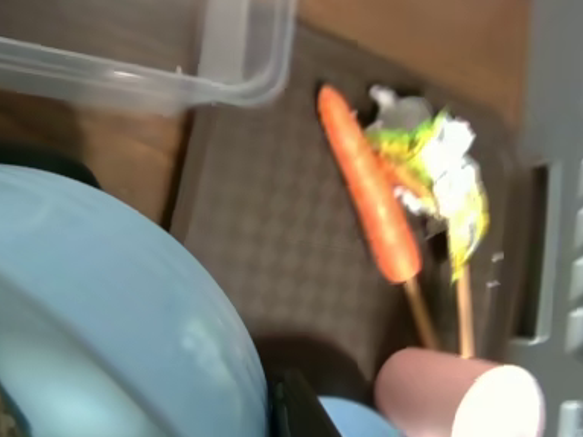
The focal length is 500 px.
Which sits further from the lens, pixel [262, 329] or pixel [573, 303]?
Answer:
Probably pixel [573, 303].
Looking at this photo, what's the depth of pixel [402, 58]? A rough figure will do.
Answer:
Approximately 37 cm.
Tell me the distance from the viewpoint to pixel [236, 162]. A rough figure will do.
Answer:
About 30 cm.
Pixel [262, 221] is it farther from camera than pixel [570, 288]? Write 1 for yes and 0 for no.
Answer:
0
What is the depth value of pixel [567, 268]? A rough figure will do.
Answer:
The depth is 39 cm.
